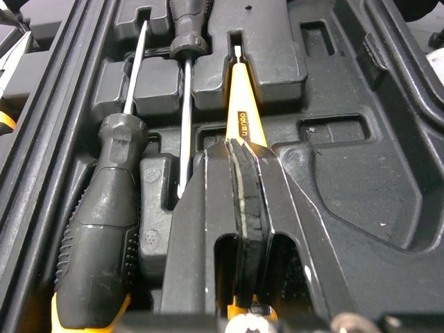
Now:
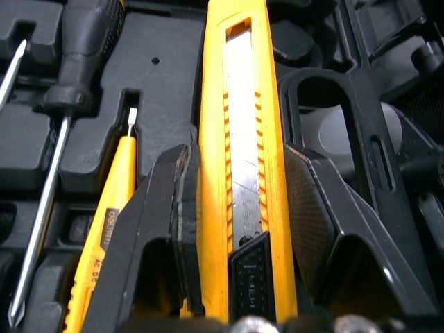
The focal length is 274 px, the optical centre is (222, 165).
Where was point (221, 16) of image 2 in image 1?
out of view
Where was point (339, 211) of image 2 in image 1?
on the gripper
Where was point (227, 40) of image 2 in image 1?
out of view
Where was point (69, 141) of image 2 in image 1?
[195, 73]
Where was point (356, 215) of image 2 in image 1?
on the gripper
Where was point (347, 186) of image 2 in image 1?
on the gripper
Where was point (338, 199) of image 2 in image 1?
on the gripper
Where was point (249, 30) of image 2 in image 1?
out of view
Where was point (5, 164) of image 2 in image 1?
[152, 95]
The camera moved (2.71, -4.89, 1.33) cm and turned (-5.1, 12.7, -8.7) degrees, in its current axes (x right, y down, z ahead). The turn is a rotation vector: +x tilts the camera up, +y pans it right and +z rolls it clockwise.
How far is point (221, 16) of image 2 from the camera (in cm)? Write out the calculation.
Same point in image 1: out of view, so can't triangulate
Estimated depth ≈ 11.3 cm
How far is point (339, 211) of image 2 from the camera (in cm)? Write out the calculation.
Same point in image 1: it moves with the camera, so can't triangulate
Estimated depth ≈ 6.1 cm
